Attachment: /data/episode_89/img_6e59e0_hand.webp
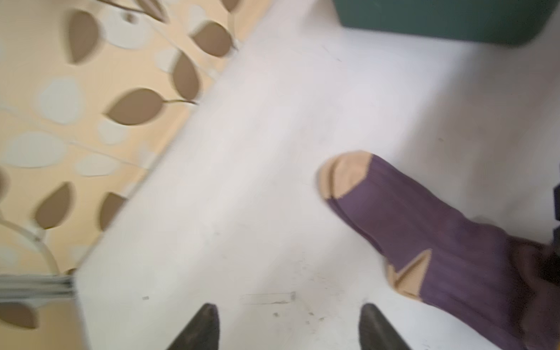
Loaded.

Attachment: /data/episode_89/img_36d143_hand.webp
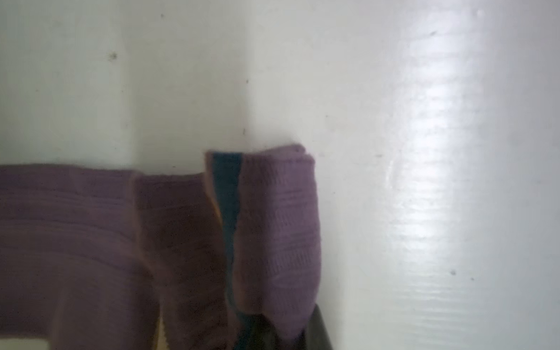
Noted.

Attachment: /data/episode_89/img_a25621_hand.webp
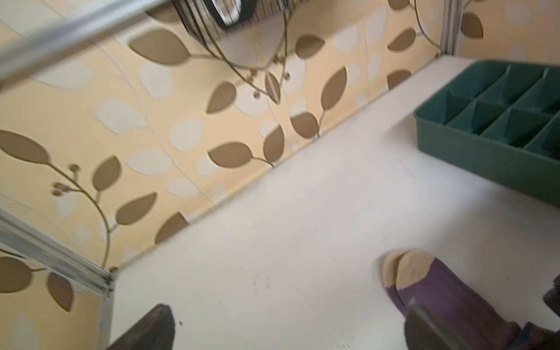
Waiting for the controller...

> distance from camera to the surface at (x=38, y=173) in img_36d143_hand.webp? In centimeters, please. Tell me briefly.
11.6 cm from the camera.
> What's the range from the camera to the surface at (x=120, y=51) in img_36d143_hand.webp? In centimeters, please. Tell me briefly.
Its depth is about 10.5 cm.
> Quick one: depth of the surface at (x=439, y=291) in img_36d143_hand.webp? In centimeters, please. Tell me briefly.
9.6 cm, roughly.
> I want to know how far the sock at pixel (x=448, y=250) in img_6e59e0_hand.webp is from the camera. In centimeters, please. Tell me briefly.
Roughly 24.0 cm.
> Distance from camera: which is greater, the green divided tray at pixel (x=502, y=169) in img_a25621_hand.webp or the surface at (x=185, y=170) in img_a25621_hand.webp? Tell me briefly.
The surface at (x=185, y=170) in img_a25621_hand.webp is the farther one.
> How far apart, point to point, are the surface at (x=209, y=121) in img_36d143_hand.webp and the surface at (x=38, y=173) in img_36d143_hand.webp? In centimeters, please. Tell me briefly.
I get 8.7 cm.
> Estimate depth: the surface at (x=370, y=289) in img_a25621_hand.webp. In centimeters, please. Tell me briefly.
Looks like 35.5 cm.
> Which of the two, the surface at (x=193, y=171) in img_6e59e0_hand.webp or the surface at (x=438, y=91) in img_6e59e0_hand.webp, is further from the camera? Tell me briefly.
The surface at (x=193, y=171) in img_6e59e0_hand.webp.
